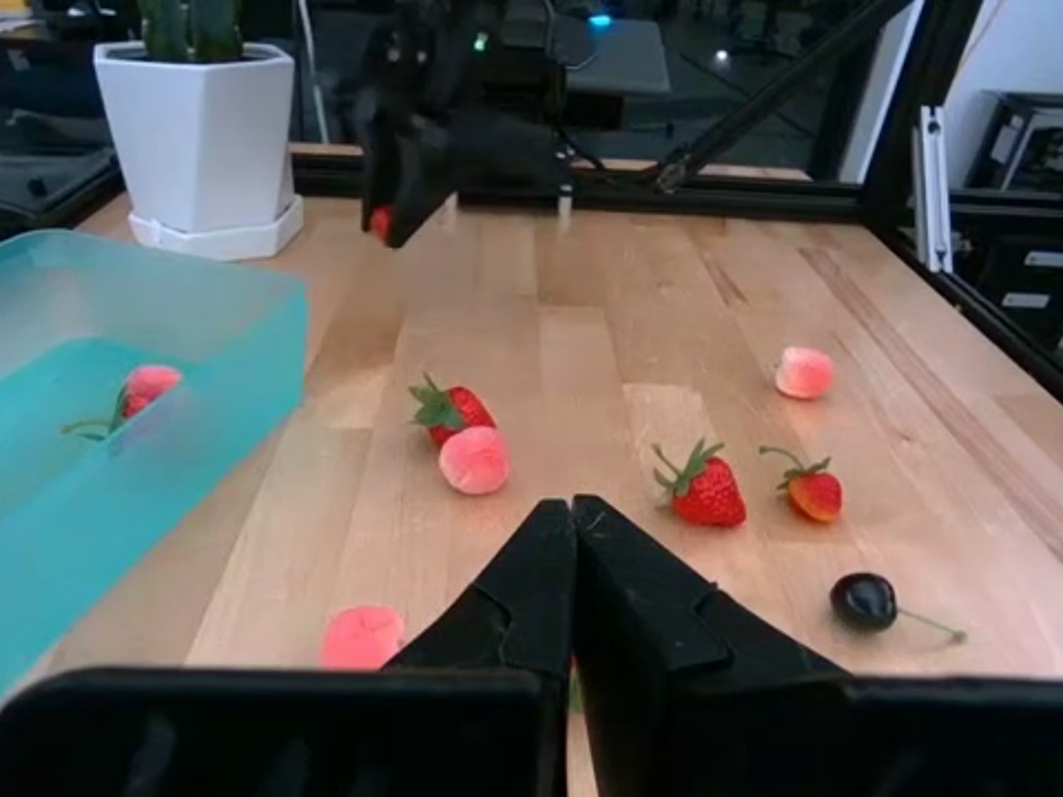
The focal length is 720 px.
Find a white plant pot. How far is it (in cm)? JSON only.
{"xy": [200, 114], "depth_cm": 47.6}
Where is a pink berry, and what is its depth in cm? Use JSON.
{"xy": [805, 366], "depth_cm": 42.7}
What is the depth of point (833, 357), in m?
0.482
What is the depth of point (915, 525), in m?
0.349
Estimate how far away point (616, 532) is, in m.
0.090
